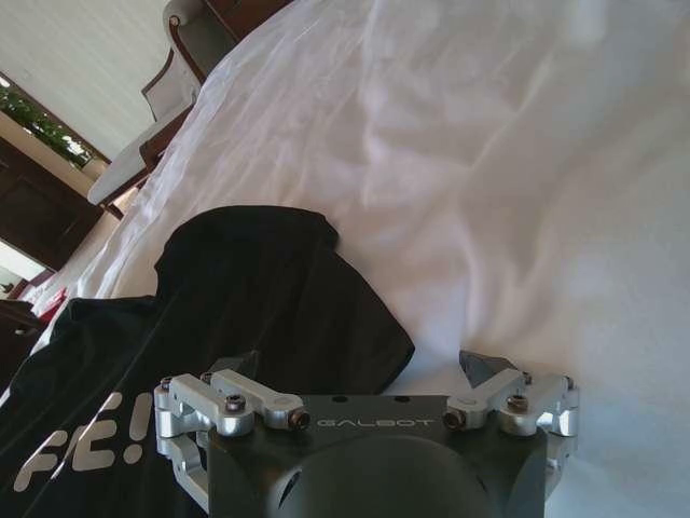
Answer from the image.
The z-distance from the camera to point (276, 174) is 49.4 cm.
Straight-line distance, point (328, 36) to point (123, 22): 328.2 cm.
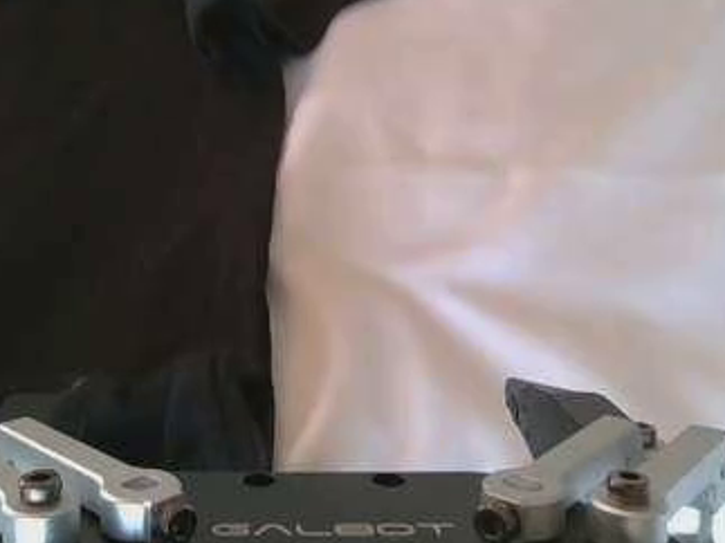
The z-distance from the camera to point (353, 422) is 27.4 cm.
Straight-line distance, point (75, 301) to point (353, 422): 11.4 cm.
